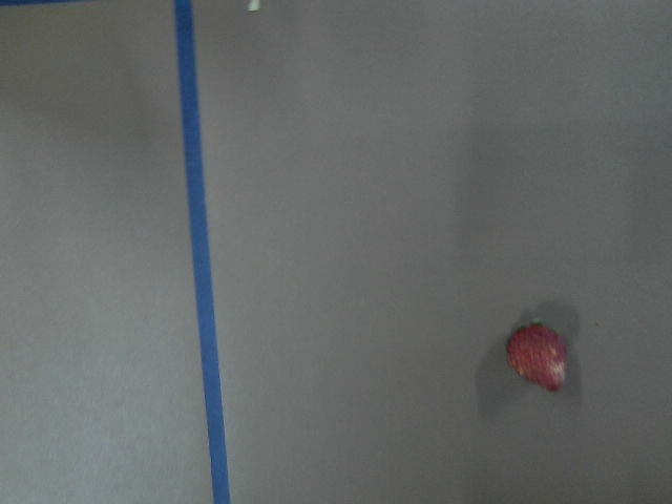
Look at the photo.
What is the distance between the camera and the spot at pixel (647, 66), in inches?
The depth is 10 inches.
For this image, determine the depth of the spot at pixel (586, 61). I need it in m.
0.26 meters or so.
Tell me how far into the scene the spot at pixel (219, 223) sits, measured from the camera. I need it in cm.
About 27 centimeters.
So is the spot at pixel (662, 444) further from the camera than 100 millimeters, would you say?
yes
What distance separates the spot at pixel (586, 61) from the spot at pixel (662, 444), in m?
Estimated: 0.23 meters.
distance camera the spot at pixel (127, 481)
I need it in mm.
It's about 293 millimeters away.
